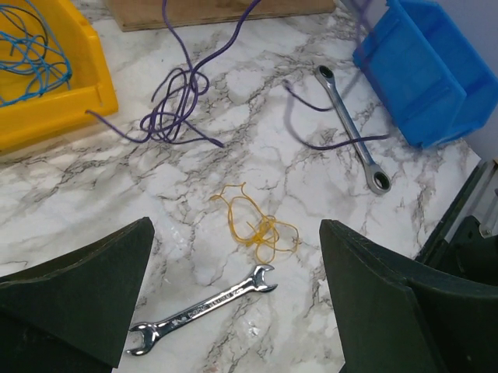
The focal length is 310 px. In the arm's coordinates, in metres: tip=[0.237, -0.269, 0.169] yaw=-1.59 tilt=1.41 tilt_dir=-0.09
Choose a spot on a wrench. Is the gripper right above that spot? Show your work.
Wrench: pixel (152, 332)
Where the gripper would land: (177, 289)
Offset right in the image ≈ -0.016 m
Offset up in the image ≈ -0.036 m
Image right, in the arm's axes = (cos(yaw), sin(yaw)) = (cos(-1.59), sin(-1.59)) = (-0.019, -1.000)
Image up, in the arm's axes = (-sin(yaw), cos(yaw)) = (1.000, -0.019)
Move = offset right × image right + offset up × image up = -0.016 × (-0.019, -1.000) + (-0.036) × (1.000, -0.019) = (-0.036, 0.017) m
Goal = tip + move = (0.237, -0.269) + (-0.036, 0.017) = (0.201, -0.252) m
Distance to move = √((-0.036)² + 0.017²) = 0.040 m
Lined up (within 0.02 m)? 0.040 ≥ 0.02, so no
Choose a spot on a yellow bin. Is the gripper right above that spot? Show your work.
Yellow bin: pixel (32, 120)
Where the gripper would land: (177, 289)
Offset right in the image ≈ -0.140 m
Offset up in the image ≈ 0.113 m
Image right, in the arm's axes = (cos(yaw), sin(yaw)) = (cos(-1.59), sin(-1.59)) = (-0.019, -1.000)
Image up, in the arm's axes = (-sin(yaw), cos(yaw)) = (1.000, -0.019)
Move = offset right × image right + offset up × image up = -0.140 × (-0.019, -1.000) + 0.113 × (1.000, -0.019) = (0.116, 0.138) m
Goal = tip + move = (0.237, -0.269) + (0.116, 0.138) = (0.353, -0.131) m
Distance to move = √(0.116² + 0.138²) = 0.180 m
Lined up (within 0.02 m)? 0.180 ≥ 0.02, so no
